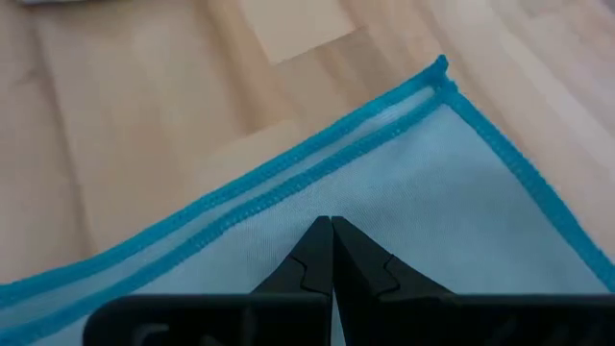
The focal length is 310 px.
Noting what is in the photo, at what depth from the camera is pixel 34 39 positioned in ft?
0.50

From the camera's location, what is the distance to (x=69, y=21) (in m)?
0.15

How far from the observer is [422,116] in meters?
0.13

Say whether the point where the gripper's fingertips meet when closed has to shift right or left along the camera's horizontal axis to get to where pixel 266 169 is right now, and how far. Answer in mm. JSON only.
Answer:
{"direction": "left", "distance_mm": 26}

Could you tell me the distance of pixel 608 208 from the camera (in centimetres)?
11.0

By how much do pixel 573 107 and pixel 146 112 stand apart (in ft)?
0.58

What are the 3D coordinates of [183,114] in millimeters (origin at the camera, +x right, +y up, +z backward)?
(-53, 26, -134)

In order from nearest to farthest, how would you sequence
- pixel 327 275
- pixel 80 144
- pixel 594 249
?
pixel 327 275 < pixel 594 249 < pixel 80 144

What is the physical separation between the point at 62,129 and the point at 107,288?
76mm

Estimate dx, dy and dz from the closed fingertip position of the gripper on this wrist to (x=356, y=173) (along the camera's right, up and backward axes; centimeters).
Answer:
(0.9, 1.9, -1.0)

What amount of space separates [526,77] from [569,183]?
0.05 meters

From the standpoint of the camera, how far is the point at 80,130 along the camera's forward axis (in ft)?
0.45

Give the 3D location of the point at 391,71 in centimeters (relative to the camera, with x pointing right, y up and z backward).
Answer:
(3.7, 4.5, -13.3)

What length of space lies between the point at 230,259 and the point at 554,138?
132mm

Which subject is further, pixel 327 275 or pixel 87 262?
pixel 87 262

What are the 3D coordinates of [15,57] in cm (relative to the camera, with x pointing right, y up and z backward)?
(-14.2, 5.8, -15.1)

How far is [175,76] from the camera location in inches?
5.53

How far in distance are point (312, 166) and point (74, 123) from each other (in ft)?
0.36

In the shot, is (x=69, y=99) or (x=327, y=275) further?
(x=69, y=99)

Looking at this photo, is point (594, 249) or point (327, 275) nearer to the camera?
point (327, 275)

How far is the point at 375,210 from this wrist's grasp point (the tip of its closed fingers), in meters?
0.02

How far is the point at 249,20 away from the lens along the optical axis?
14.7 cm

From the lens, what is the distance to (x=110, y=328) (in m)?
0.04

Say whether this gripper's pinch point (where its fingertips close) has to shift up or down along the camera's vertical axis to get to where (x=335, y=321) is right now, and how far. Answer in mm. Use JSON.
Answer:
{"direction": "down", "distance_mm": 30}

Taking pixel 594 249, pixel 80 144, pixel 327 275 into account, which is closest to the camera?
pixel 327 275

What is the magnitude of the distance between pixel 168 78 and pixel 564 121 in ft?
0.55

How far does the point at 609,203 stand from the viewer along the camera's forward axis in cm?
11.1
